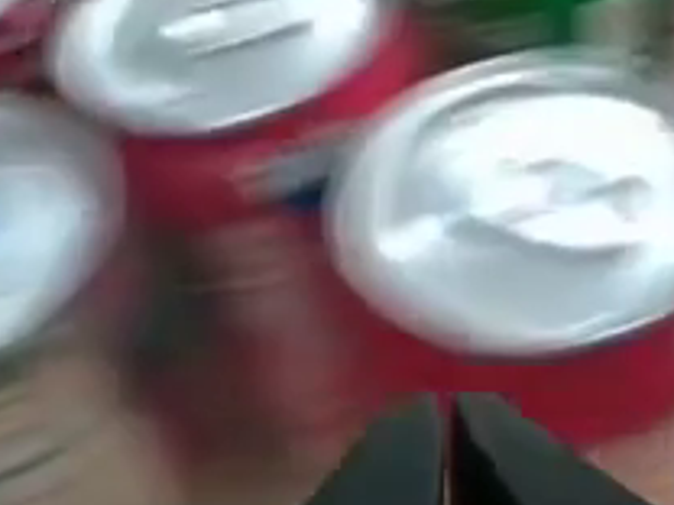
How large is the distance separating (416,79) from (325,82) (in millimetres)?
24

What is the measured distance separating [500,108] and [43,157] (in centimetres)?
6.8

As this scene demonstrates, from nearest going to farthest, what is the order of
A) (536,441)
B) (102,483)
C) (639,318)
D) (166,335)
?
(536,441) → (639,318) → (102,483) → (166,335)

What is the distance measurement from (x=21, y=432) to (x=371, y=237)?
0.181 ft

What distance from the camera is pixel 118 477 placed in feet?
0.54

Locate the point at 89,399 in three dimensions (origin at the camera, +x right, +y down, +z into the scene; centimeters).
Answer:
(-3.5, 2.1, 15.0)

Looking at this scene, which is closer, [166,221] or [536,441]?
[536,441]

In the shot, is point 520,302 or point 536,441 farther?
point 520,302

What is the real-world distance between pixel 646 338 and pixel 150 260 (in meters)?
0.09

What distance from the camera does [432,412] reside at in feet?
0.33

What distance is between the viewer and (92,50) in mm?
180

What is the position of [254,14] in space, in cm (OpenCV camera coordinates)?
(-1.4, -4.1, 18.0)

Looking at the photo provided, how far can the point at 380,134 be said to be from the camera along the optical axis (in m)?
0.16

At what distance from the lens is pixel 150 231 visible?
0.18m

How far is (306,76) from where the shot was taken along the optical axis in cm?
17.0

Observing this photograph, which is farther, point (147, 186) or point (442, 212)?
point (147, 186)

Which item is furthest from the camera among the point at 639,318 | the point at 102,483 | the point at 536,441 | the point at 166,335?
the point at 166,335

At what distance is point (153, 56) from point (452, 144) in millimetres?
54

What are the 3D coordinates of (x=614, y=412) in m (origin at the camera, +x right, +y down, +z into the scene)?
(0.037, 0.022, 0.141)

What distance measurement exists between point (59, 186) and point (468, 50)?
0.288ft

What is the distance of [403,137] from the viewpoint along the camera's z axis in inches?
6.34

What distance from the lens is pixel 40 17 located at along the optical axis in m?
0.45

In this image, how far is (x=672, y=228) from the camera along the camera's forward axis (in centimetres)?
14.3
